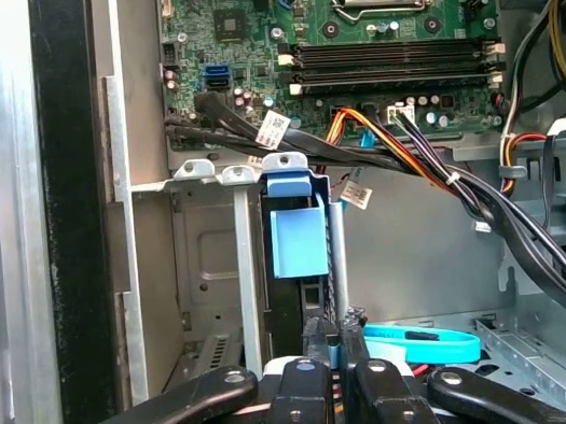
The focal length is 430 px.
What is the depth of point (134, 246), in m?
0.150
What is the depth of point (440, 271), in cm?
33.2
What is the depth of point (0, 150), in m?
0.304
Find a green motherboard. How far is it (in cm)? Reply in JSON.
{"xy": [218, 30], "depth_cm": 29.8}
